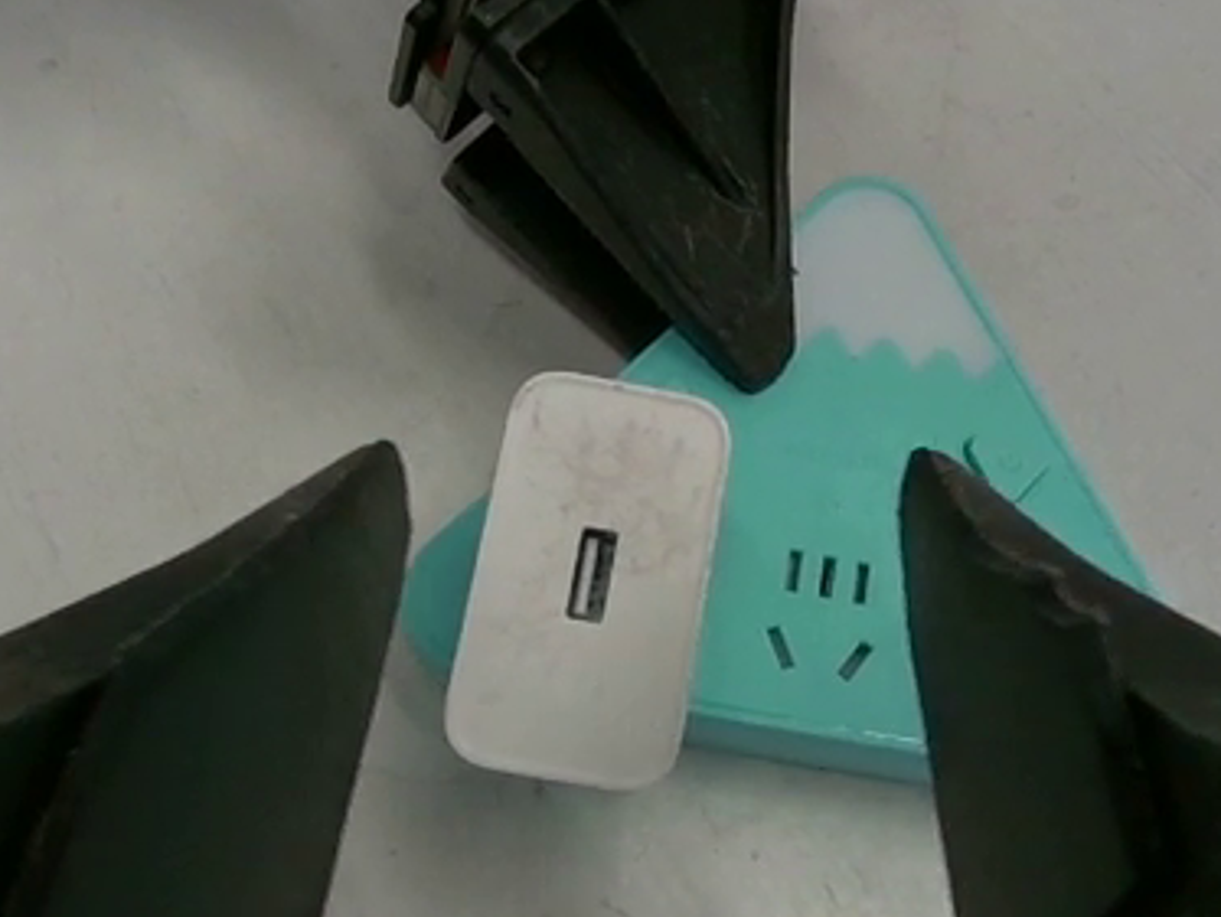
> In the camera image, which one lacks the other on its right side: the white charger plug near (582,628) or the blue cube adapter?
A. the blue cube adapter
B. the white charger plug
A
> If the image were wrongly displayed as its mirror image, which way would one look from the white charger plug to find the blue cube adapter, right or left?
A. right
B. left
B
> In a top-to-bottom list of what's in the photo, would the white charger plug be placed ahead of the blue cube adapter?
A. yes
B. no
B
> With a dark bar growing down from the image's top, would the blue cube adapter stay uncovered longer than the white charger plug?
A. no
B. yes
A
